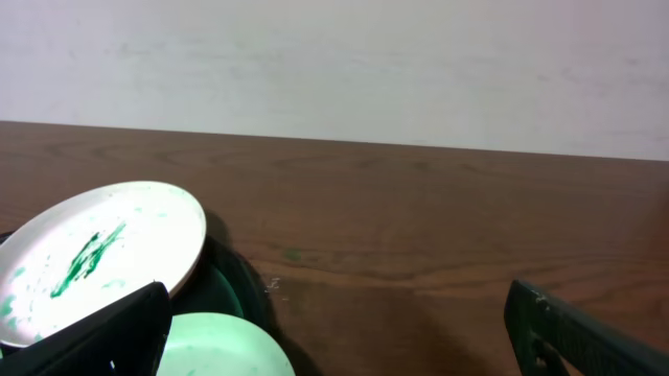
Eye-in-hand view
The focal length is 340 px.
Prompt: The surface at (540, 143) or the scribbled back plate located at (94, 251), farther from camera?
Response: The surface at (540, 143)

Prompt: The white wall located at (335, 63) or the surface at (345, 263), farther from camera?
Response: The white wall located at (335, 63)

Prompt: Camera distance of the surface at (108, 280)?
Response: About 30.0 centimetres

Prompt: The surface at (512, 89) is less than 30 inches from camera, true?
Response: Yes

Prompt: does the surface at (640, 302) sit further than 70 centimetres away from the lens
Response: No

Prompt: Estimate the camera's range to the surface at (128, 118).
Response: About 62.9 centimetres

